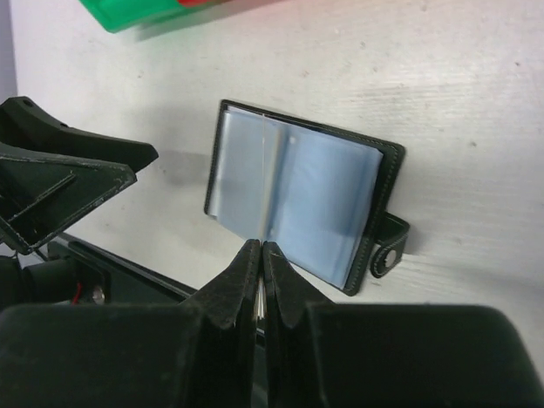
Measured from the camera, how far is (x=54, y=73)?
49.1cm

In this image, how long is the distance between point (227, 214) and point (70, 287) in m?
0.331

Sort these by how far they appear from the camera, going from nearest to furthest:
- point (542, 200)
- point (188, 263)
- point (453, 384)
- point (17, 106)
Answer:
point (453, 384) < point (542, 200) < point (17, 106) < point (188, 263)

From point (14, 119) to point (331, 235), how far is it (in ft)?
0.833

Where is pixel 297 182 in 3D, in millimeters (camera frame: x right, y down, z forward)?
(18, -15, 240)

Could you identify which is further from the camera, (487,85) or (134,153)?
(134,153)

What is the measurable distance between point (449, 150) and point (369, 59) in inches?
2.87

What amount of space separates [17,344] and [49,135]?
0.284 metres

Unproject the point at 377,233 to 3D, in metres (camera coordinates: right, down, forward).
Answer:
(0.065, 0.018, 0.213)

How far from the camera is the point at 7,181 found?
0.702ft

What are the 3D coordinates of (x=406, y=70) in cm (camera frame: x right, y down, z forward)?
(7.7, -7.7, 19.6)

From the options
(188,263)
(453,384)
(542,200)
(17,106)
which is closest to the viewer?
(453,384)

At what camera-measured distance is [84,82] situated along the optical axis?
43.8cm

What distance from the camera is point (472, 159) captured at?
18.1 centimetres

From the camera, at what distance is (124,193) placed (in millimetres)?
409

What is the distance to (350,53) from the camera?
0.707 ft

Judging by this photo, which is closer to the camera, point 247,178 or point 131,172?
point 131,172

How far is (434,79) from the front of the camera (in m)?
0.187

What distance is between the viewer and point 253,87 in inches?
10.50

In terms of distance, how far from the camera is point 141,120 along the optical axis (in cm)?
36.6

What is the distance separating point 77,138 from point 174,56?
121mm

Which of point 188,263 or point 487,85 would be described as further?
point 188,263

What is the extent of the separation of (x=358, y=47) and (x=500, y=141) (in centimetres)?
9.8
